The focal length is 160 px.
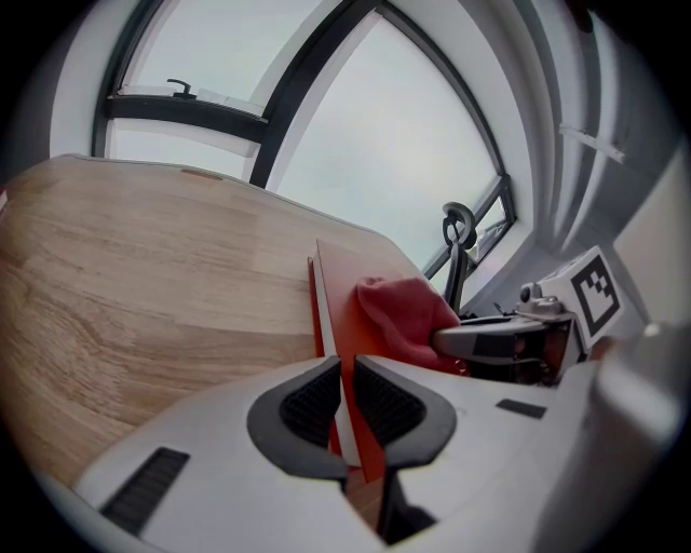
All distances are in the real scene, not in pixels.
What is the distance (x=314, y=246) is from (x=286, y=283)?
12.3cm

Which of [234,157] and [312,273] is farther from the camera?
[234,157]

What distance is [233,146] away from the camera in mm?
520

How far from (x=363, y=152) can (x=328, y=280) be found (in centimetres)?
89.0

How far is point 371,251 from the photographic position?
438 mm

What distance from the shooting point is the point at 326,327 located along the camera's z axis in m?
0.136

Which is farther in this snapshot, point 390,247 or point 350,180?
point 350,180

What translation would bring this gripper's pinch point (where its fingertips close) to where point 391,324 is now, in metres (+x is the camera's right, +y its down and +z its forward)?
(0.035, -0.008, 0.034)

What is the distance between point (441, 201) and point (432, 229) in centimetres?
24.7

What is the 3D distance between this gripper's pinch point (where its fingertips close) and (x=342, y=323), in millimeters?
28

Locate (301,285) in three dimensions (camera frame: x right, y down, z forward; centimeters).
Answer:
(-5.3, 1.2, 19.7)

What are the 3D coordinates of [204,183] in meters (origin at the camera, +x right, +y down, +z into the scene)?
(-0.314, -0.208, 0.269)

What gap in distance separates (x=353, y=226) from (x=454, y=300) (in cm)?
39.7

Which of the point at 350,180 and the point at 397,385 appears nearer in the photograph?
the point at 397,385

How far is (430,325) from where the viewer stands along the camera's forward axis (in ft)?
0.476

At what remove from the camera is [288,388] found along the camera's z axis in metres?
0.061

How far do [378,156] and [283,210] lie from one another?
29.23 inches

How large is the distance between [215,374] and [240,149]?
85.9cm

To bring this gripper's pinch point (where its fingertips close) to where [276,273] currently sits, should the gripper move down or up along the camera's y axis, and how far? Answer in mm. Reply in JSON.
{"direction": "up", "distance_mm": 56}

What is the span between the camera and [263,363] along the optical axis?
109 mm

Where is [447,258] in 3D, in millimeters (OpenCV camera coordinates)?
(1019, -169, 1456)

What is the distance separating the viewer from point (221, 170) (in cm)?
57.9

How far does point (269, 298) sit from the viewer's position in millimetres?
158

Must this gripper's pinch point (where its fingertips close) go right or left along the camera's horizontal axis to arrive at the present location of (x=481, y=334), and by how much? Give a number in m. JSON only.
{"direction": "right", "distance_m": 0.105}

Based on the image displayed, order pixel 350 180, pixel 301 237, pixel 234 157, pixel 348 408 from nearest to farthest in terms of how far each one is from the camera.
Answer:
pixel 348 408
pixel 301 237
pixel 234 157
pixel 350 180

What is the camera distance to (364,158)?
77.1cm

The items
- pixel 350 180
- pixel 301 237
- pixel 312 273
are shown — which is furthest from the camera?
pixel 350 180
